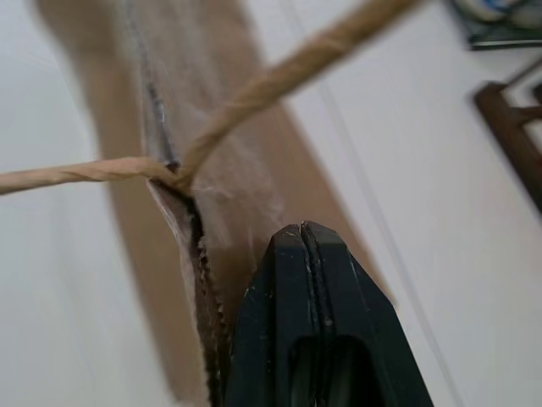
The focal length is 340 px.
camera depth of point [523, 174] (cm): 30.8
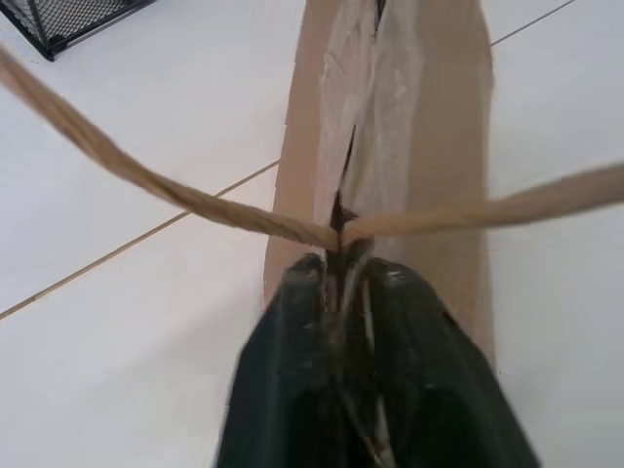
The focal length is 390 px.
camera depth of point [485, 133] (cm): 20.6
